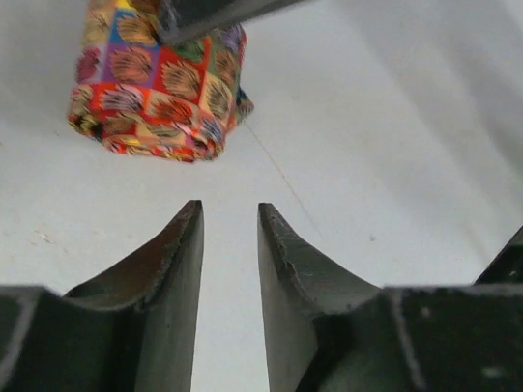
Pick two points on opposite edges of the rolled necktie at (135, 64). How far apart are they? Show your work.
Actual size ≈ 7.7 cm
Opposite edges: (80, 55), (239, 83)
Size in pixels = √((239 − 80)² + (83 − 55)²) = 161 px
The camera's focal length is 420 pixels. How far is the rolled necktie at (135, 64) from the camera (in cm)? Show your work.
Depth = focal length × actual size ÷ size in pixels = 420 × 7.7 ÷ 161 = 20.1 cm
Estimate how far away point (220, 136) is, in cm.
20.2
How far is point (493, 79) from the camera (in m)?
0.332
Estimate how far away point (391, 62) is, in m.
0.305
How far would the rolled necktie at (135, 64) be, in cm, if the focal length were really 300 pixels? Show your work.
Depth = focal length × actual size ÷ size in pixels = 300 × 7.7 ÷ 161 = 14.3 cm
